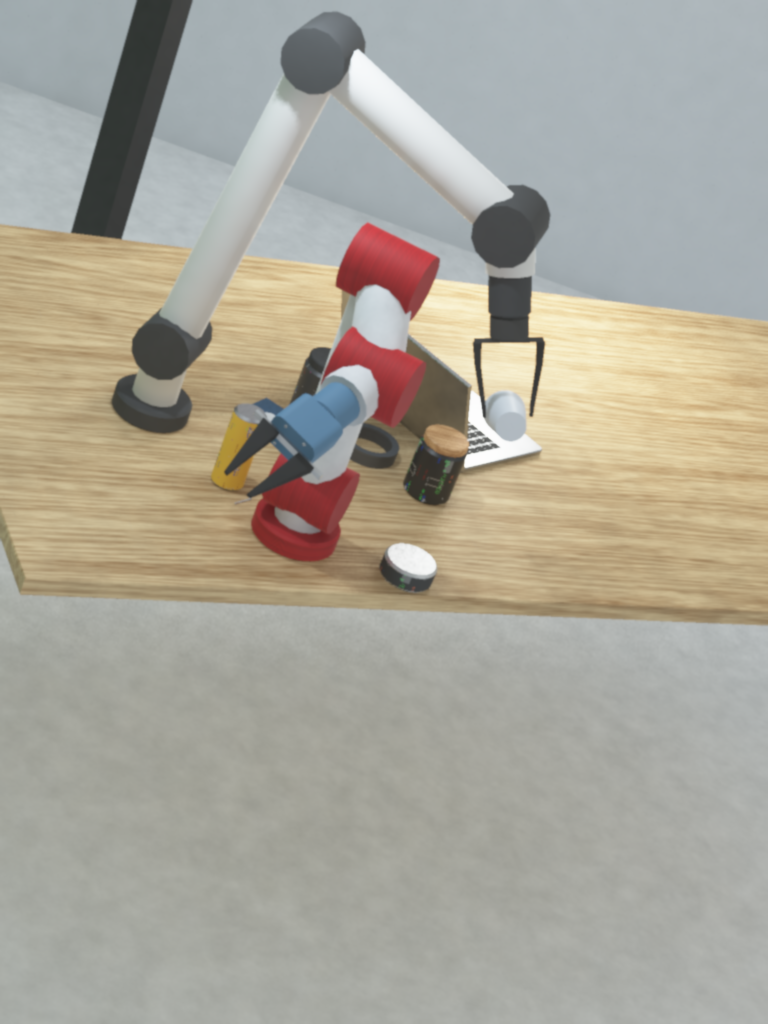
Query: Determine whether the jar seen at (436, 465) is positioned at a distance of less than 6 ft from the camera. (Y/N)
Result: N
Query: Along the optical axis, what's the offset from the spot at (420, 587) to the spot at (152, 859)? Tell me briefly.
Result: 1.9 ft, approximately.
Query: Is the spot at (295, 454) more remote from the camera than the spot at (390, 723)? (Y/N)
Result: N
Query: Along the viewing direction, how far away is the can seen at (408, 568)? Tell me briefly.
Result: It's 10.4 ft away.
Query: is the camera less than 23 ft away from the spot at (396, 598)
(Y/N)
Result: Y
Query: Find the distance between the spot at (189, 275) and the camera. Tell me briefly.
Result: 10.5 ft.
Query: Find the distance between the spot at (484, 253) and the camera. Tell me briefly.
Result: Approximately 10.0 ft.
